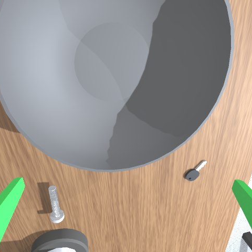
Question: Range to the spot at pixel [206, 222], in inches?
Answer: I'd estimate 16.1 in.

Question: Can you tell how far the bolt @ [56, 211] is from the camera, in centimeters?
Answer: Approximately 28.2 cm.

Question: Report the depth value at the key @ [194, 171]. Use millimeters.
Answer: Estimated at 324 mm.

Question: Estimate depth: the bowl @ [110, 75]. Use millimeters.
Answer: 220 mm or so.

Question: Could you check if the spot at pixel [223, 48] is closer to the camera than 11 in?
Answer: yep

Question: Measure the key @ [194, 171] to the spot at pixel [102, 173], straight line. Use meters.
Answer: Around 0.144 m.

